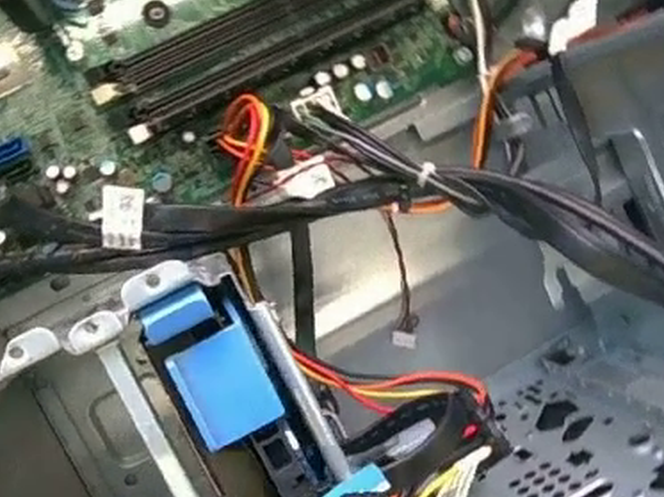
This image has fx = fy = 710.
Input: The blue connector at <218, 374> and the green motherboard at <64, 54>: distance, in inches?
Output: 7.3 in
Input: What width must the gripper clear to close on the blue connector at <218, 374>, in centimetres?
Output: 2.2 cm
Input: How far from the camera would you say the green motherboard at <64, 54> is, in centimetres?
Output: 29.7 cm
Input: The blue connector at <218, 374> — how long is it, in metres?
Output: 0.040 m
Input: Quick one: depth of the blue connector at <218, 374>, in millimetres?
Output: 173 mm
